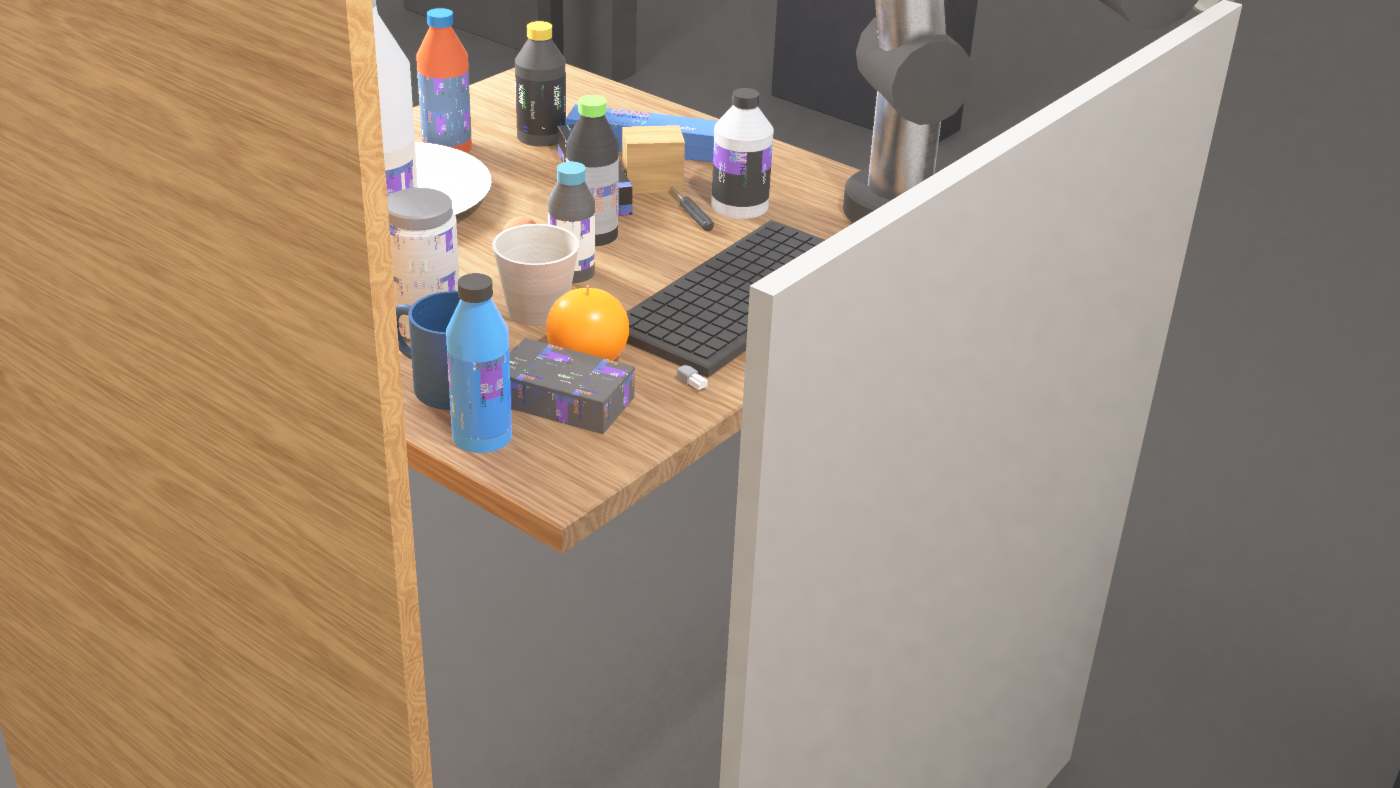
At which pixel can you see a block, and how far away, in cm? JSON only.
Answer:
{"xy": [653, 158], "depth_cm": 190.9}

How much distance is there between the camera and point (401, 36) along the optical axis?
4.32m

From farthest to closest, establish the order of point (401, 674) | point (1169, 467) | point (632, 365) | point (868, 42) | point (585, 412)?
point (1169, 467) → point (868, 42) → point (632, 365) → point (585, 412) → point (401, 674)

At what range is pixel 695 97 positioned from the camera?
405.5 centimetres

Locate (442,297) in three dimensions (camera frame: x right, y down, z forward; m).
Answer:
(-0.246, -0.092, 1.554)

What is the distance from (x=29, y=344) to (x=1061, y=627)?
1190 millimetres

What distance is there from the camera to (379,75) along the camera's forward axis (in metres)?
1.60

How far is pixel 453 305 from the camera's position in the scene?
5.122 ft

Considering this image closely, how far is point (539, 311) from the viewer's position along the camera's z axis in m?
1.66

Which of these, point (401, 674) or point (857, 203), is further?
point (857, 203)

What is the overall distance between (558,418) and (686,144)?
23.38 inches

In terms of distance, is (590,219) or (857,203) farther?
(857,203)

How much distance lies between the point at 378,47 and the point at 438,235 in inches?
7.83

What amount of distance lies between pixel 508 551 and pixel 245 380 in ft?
4.36

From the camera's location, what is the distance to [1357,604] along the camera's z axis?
98.82 inches

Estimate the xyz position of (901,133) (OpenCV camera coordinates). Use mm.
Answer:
(225, -291, 1816)

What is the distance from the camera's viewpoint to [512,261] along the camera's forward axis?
5.313ft

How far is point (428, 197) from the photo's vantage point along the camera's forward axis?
1592mm
